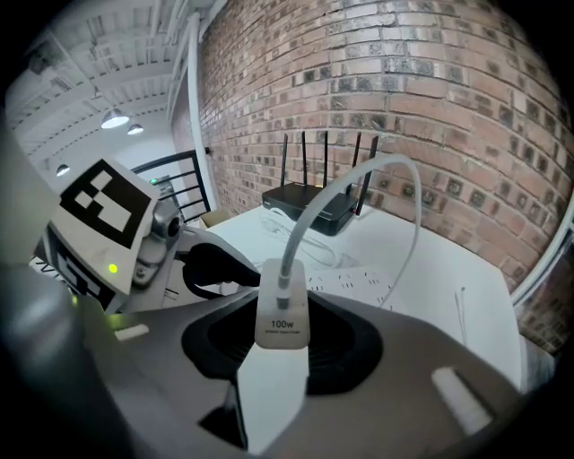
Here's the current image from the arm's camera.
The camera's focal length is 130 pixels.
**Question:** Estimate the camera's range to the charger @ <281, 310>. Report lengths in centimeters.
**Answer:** 7.5 centimeters.

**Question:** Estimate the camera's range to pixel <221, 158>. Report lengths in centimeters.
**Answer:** 114.6 centimeters.

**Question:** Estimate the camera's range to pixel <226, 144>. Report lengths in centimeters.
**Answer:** 97.0 centimeters.

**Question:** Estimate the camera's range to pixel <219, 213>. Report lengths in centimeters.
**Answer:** 139.4 centimeters.

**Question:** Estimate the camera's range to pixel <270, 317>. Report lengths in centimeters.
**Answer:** 7.2 centimeters.

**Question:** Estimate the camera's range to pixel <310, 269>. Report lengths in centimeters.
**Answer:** 22.0 centimeters.

